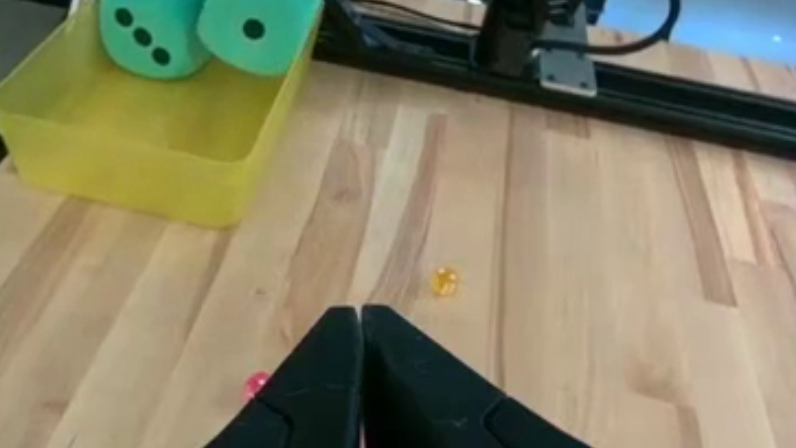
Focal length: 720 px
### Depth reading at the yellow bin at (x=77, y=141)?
Approximately 47.3 cm.

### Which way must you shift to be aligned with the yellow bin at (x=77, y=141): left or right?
Left.

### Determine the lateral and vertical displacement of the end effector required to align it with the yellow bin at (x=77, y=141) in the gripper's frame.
Left 16.2 cm and down 5.8 cm.

